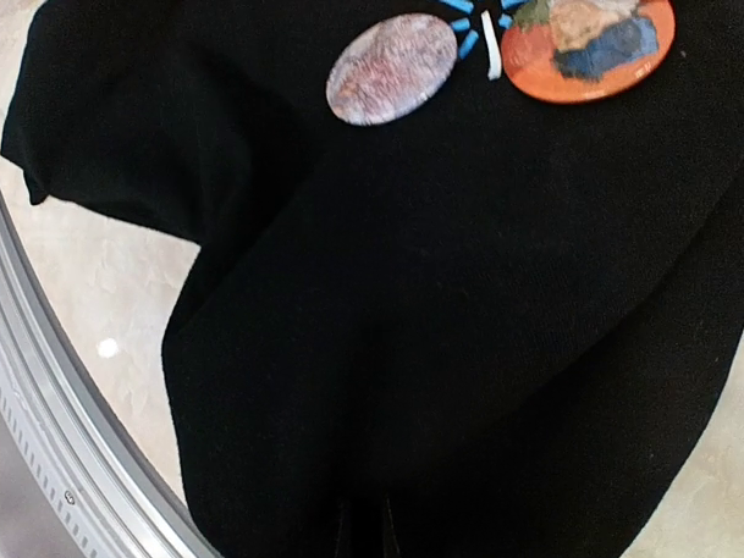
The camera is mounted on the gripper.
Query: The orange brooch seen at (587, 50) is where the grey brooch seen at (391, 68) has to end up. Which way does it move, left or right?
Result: Right.
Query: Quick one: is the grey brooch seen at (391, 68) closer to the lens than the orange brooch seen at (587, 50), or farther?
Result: Farther.
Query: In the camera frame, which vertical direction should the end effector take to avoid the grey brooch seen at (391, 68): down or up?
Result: Down.
